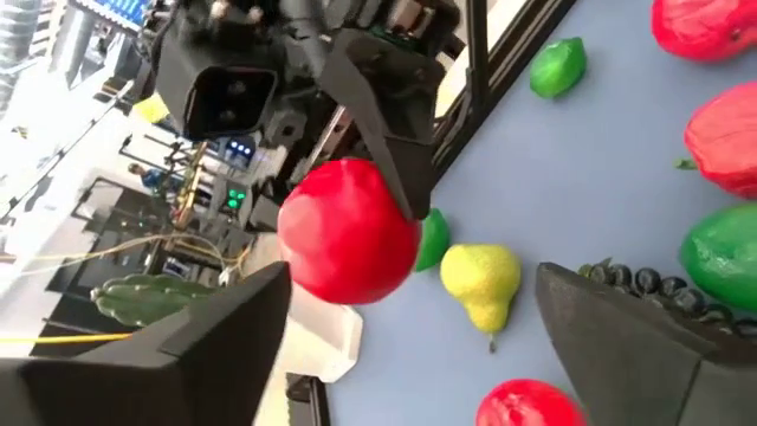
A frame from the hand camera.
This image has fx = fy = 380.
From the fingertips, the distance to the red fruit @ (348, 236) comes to fifty-one millimetres.
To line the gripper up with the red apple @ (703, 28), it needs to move two hundred thirty-five millimetres right.
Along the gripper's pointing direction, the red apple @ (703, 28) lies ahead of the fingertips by two hundred twenty-six millimetres.
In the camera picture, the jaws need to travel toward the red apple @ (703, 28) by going up.
